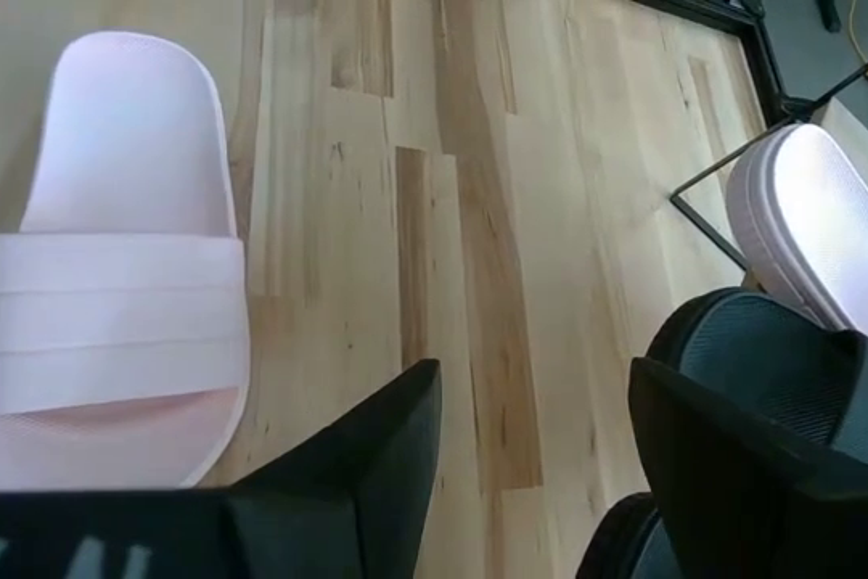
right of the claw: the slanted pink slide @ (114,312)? No.
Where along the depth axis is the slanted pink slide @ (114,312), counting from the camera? That's 214mm.
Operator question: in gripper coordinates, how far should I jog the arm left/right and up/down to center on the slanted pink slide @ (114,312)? It's 168mm left and 28mm down.
